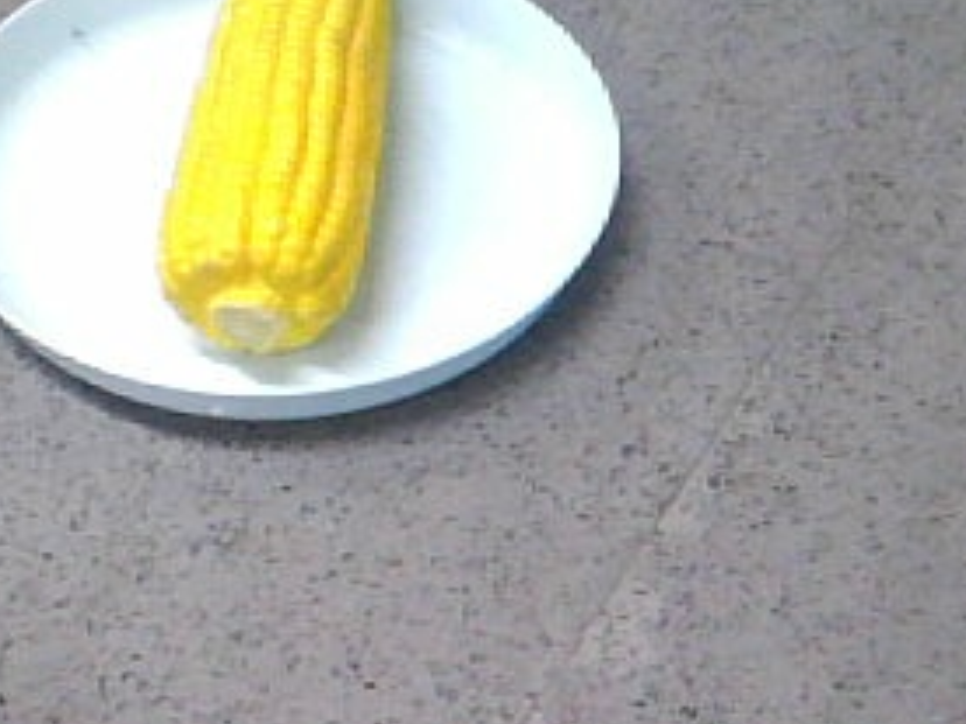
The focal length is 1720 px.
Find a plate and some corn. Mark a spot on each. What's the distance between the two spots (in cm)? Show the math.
Plate: pixel (50, 138), depth ≈ 48.0 cm
Corn: pixel (271, 208), depth ≈ 40.5 cm
Difference across the image ≈ 7.4 cm
Depth difference = 48.0 - 40.5 = 7.5 cm
Straight-line distance = sqrt(difference across the image^2 + depth difference^2) = sqrt(7.4^2 + 7.5^2) = 10.5 cm
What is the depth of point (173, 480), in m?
0.413
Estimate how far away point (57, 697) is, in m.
0.376
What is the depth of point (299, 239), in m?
0.404
